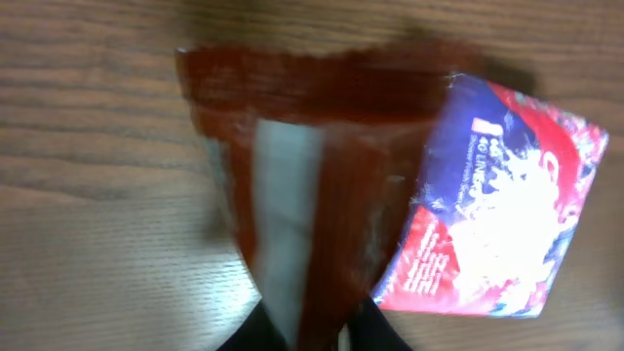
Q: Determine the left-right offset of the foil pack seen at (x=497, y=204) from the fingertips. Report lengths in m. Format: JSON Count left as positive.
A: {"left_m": -0.092}
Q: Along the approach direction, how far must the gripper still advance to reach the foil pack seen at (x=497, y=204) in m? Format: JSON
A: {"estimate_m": 0.064}
